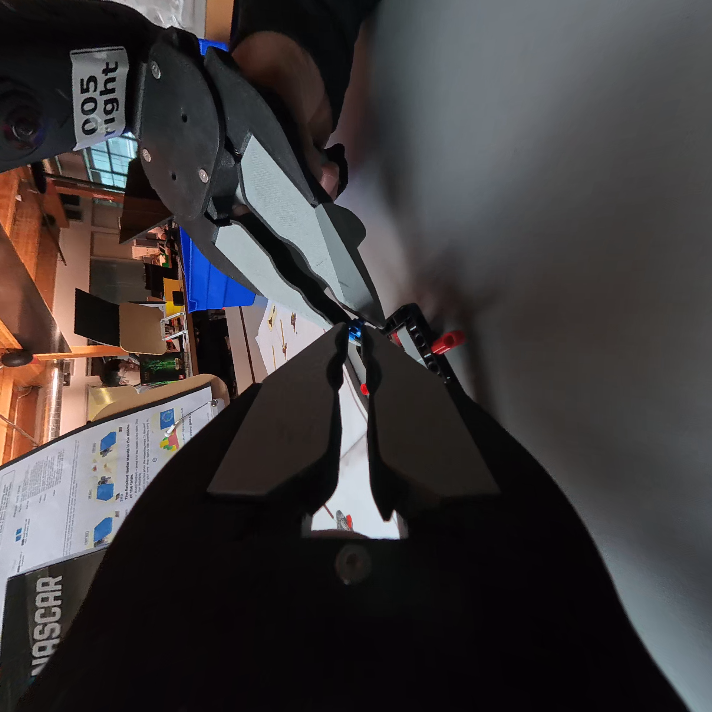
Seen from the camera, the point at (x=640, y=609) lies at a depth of 10.2 cm.
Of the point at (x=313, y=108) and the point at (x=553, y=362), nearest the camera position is the point at (x=553, y=362).
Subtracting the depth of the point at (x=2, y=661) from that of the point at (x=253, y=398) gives -14.9 cm.
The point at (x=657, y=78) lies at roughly 9.2 cm from the camera.
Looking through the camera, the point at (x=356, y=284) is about 14.6 cm away.
